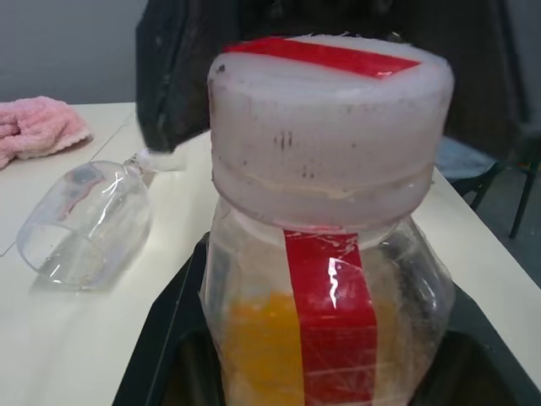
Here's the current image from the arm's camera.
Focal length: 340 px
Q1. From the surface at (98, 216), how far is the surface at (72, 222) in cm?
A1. 2.0

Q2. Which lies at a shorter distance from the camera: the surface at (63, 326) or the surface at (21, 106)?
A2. surface at (63, 326)

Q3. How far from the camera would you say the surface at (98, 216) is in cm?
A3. 24.5

